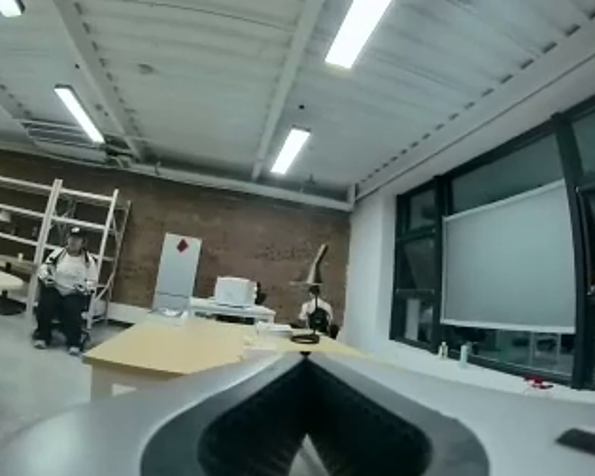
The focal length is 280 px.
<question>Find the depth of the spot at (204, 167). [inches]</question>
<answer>188.7 in</answer>
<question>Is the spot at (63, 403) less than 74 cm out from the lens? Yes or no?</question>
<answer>no</answer>
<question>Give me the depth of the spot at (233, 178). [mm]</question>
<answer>4800 mm</answer>
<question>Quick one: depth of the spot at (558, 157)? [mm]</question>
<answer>1991 mm</answer>
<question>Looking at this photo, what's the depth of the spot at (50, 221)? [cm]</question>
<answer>342.3 cm</answer>
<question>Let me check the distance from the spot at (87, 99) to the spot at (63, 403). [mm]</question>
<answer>3402 mm</answer>
